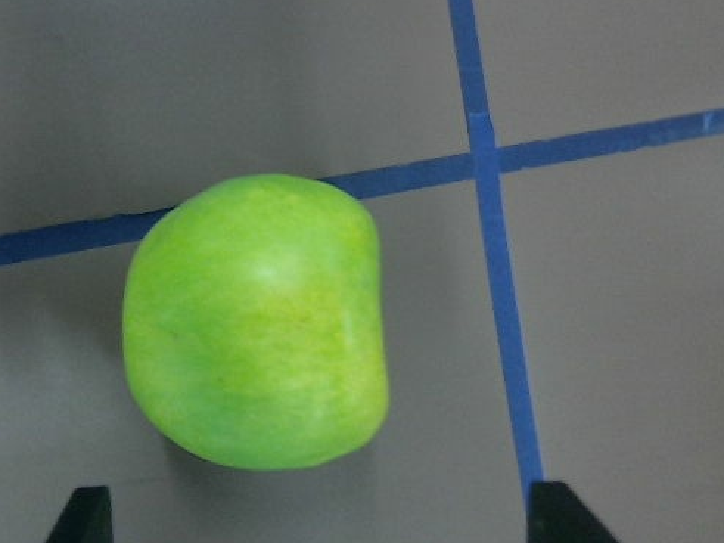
1. Where does the green apple sit relative to the end effector, in its frame, along all three axes?
Left: 1.4 centimeters; up: 3.2 centimeters; forward: 0.6 centimeters.
